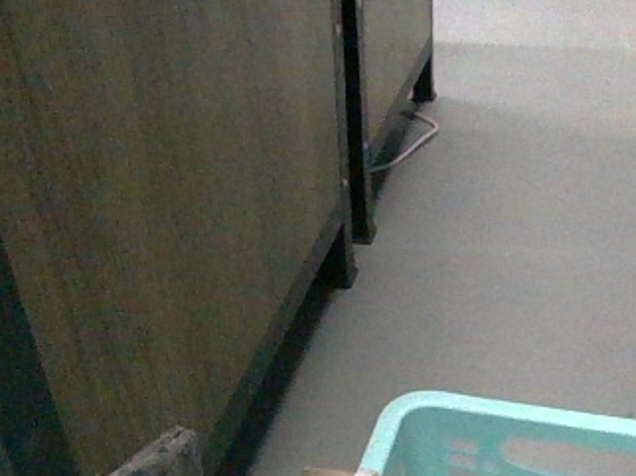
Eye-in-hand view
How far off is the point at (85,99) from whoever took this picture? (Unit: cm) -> Around 43.6 centimetres
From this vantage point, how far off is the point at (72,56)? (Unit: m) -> Around 0.423 metres
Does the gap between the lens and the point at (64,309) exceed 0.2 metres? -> Yes
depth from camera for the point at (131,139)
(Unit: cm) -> Around 48.8 centimetres
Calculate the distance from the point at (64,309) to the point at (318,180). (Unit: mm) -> Around 508 millimetres
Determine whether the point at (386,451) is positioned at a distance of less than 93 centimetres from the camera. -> Yes
